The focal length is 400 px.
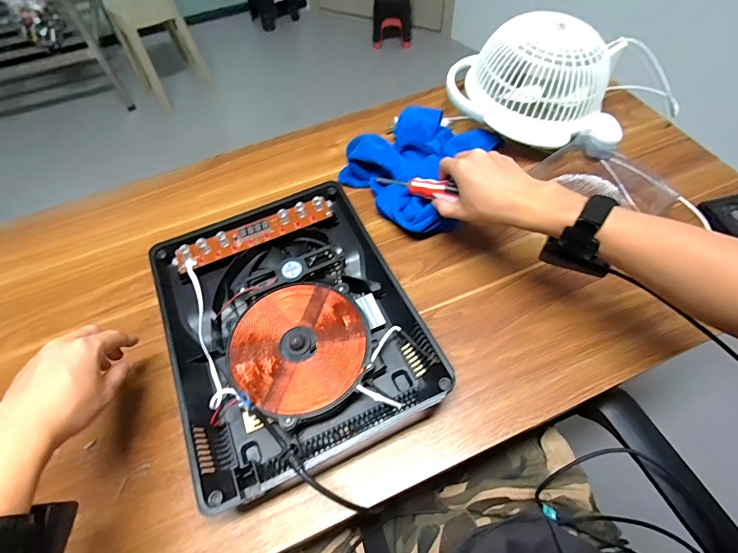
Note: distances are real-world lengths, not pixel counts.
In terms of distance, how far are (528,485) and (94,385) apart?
0.53 m

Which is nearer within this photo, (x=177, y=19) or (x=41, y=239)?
(x=41, y=239)

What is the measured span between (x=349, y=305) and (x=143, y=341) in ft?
0.90

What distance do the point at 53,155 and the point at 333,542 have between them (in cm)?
240.2

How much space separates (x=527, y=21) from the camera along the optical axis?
0.64 m

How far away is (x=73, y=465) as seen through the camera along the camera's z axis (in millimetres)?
440

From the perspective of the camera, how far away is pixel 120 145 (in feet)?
6.93

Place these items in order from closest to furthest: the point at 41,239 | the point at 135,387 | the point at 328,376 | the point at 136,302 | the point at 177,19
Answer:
the point at 328,376
the point at 135,387
the point at 136,302
the point at 41,239
the point at 177,19

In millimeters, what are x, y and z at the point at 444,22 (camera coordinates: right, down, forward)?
(457, -1536, 2416)

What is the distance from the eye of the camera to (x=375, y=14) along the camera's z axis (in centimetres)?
244.5

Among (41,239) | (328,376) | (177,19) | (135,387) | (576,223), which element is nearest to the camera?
(576,223)

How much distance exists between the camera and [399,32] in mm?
2415

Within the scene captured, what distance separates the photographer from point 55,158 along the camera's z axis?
6.785 ft

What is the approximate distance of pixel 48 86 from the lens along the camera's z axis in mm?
1936

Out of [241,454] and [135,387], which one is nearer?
[241,454]

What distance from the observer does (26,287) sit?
595 mm

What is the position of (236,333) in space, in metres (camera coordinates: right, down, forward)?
(-0.153, 0.066, 0.460)

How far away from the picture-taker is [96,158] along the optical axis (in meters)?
2.11

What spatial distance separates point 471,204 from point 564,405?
0.824ft

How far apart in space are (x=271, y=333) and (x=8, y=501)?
0.807ft

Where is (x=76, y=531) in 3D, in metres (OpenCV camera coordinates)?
(-0.295, 0.258, 0.405)

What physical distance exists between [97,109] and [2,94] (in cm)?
39.0

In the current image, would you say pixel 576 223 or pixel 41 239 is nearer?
pixel 576 223
